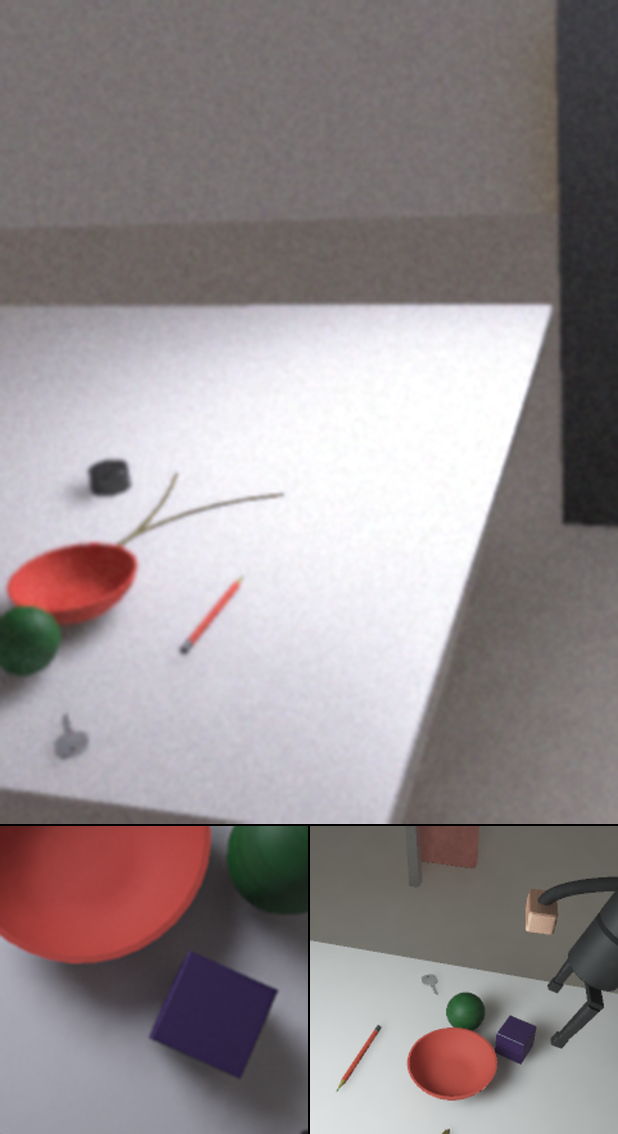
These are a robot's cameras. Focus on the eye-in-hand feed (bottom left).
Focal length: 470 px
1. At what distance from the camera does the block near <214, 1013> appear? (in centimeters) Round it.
About 20 centimeters
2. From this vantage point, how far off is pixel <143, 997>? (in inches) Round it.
About 9 inches
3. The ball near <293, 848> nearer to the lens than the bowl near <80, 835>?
Yes
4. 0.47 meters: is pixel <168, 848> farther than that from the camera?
No
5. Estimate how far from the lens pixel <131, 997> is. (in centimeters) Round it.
About 24 centimeters
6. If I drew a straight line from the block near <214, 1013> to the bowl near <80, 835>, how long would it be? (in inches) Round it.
About 5 inches
